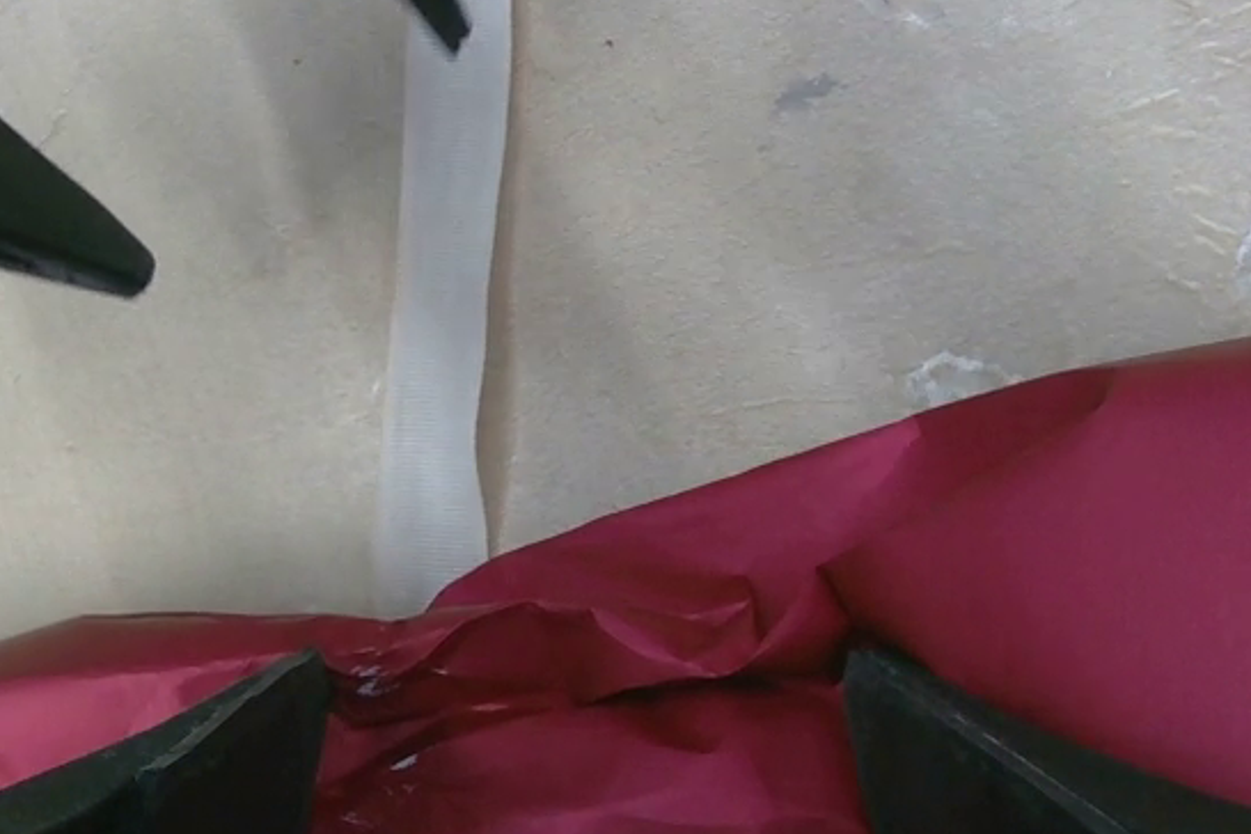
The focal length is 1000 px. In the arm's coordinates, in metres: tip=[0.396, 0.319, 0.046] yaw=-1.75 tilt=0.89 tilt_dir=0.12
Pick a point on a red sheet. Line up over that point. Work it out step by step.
Red sheet: pixel (1206, 546)
Going straight down, the gripper lands at: (597, 670)
Error right in the image ≈ 0.080 m
Error up in the image ≈ 0.019 m
Image right, in the arm's axes = (cos(yaw), sin(yaw)) = (cos(-1.75), sin(-1.75)) = (-0.178, -0.984)
Image up, in the arm's axes = (-sin(yaw), cos(yaw)) = (0.984, -0.178)
Move = error right · image right + error up · image up = 0.080 · (-0.178, -0.984) + 0.019 · (0.984, -0.178) = (0.004, -0.082) m
New position = tip + move = (0.396, 0.319) + (0.004, -0.082) = (0.400, 0.237) m
Length of the move = √(0.004² + (-0.082)²) = 0.082 m
Lined up before moving (within 0.02 m)? 0.082 ≥ 0.02, so no
